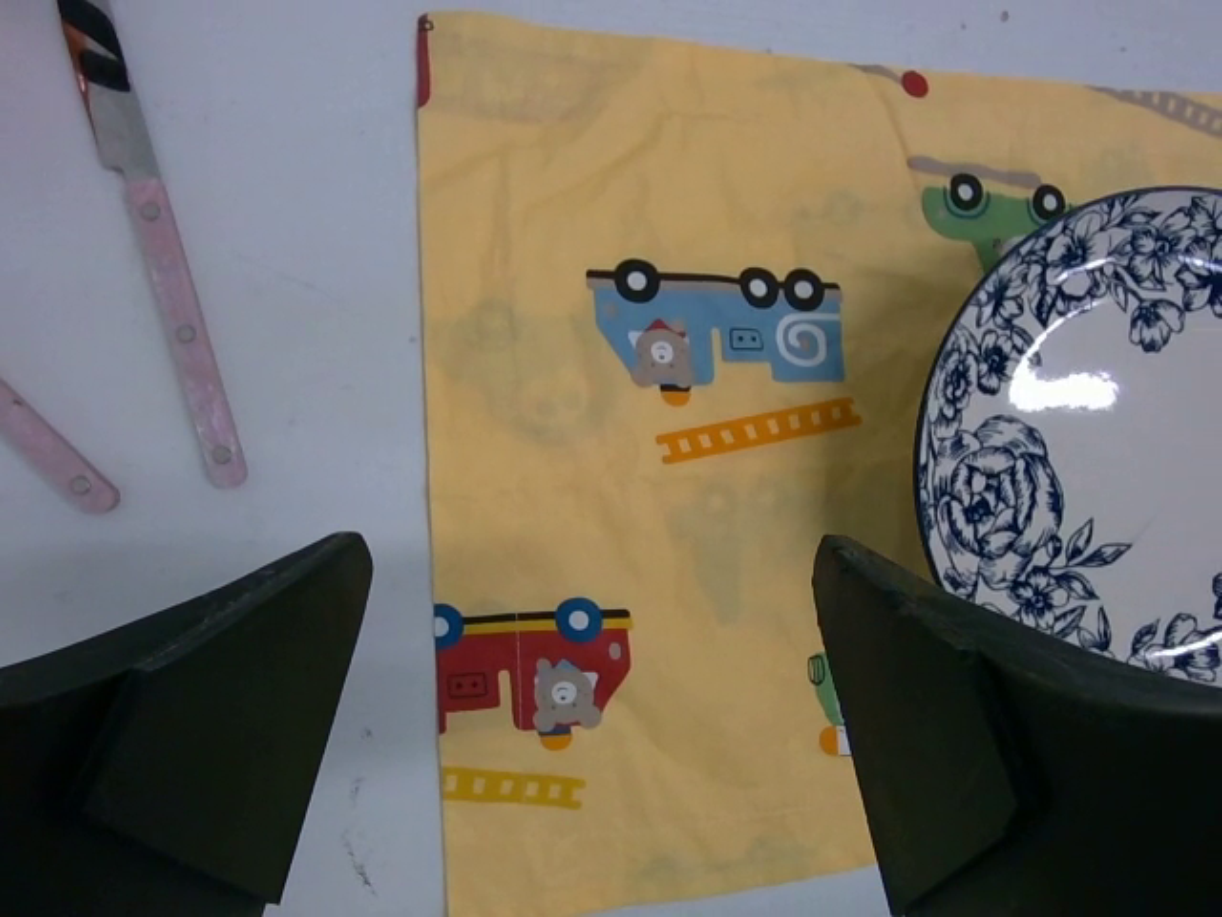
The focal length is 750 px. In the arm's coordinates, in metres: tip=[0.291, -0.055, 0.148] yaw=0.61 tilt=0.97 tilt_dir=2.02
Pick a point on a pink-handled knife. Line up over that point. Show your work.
Pink-handled knife: at (168, 306)
Where the gripper would land: (518, 535)
Gap right in the picture: about -0.128 m
Gap up in the picture: about 0.084 m
Picture right, in the arm's axes = (cos(yaw), sin(yaw)) = (cos(0.61), sin(0.61)) = (0.820, 0.573)
Picture up, in the arm's axes = (-sin(yaw), cos(yaw)) = (-0.573, 0.820)
Move = gap right * picture right + gap up * picture up = -0.128 * (0.820, 0.573) + 0.084 * (-0.573, 0.820) = (-0.153, -0.004) m
New position = tip + move = (0.291, -0.055) + (-0.153, -0.004) = (0.138, -0.059) m
Length of the move = sqrt((-0.153)^2 + (-0.004)^2) = 0.153 m
Lined up before the move (within 0.02 m)? 0.153 >= 0.02, so no
